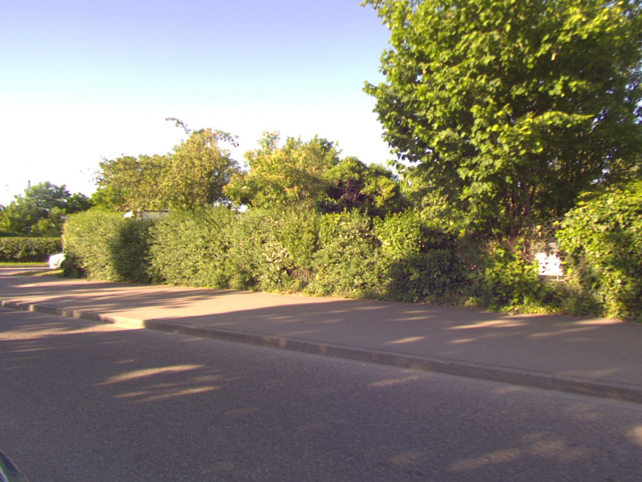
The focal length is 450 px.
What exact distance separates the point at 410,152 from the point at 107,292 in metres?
8.02

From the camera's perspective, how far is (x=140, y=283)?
13120mm

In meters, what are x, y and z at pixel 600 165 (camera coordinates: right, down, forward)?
(5.88, -1.53, 9.07)

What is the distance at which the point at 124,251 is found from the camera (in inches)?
572

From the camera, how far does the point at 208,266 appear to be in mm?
12629

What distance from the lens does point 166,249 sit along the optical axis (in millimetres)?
13391

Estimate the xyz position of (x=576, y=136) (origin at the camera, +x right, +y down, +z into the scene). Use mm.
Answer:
(5170, -2039, 8707)

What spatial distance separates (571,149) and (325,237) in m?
5.35

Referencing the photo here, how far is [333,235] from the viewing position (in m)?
10.3

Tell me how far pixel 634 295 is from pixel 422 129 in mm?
4272

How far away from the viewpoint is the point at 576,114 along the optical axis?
6.51m

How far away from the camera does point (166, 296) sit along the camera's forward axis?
33.3 feet

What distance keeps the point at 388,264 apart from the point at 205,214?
579 cm

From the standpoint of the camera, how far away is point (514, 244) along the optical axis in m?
8.12

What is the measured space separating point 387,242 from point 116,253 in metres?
9.46

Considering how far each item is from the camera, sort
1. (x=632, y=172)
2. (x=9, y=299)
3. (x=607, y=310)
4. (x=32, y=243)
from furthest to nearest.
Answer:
1. (x=32, y=243)
2. (x=9, y=299)
3. (x=632, y=172)
4. (x=607, y=310)

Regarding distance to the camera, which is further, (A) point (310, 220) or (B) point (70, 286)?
(B) point (70, 286)

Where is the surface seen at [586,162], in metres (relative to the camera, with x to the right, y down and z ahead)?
(5.75, -1.65, 9.32)

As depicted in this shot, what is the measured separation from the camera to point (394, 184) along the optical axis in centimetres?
1370

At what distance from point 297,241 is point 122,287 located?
501 cm

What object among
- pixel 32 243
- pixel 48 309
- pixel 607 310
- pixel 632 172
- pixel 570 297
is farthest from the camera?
pixel 32 243

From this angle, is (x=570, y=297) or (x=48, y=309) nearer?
(x=570, y=297)

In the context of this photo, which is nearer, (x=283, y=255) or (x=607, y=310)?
(x=607, y=310)
